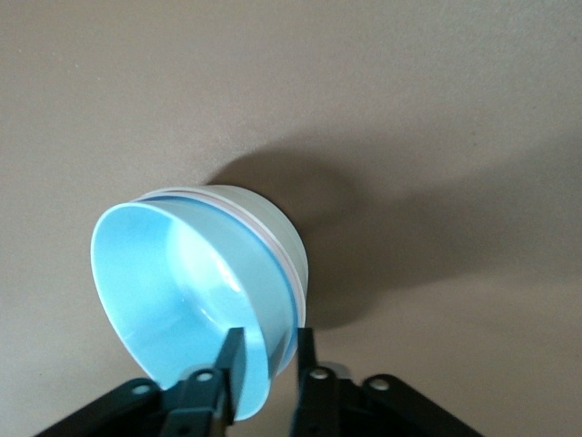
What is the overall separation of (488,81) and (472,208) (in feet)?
0.189

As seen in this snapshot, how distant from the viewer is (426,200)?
0.174 m

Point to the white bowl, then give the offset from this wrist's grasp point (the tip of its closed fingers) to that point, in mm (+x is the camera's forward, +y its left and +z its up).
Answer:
(259, 213), offset (3, 5, 63)

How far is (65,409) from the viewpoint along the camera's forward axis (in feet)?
1.139

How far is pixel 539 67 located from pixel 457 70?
0.031 meters

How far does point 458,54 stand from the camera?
15.1cm

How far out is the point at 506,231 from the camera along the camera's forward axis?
0.169 meters

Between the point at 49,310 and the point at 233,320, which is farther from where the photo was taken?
the point at 49,310

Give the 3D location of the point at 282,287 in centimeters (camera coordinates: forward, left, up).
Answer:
(15.5, 0.5, -3.0)

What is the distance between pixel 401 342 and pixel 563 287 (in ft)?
0.286

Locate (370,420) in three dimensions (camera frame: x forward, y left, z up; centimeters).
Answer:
(10.4, -2.3, -5.9)

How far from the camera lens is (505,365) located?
19.2cm

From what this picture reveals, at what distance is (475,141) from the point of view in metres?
0.160

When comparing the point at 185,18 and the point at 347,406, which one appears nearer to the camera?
the point at 347,406

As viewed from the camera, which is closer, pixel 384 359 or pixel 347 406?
pixel 347 406

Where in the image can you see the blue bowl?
(173, 282)

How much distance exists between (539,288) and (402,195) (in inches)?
3.23

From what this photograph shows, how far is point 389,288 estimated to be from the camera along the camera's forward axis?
0.196 meters

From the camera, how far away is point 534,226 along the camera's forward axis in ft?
0.540
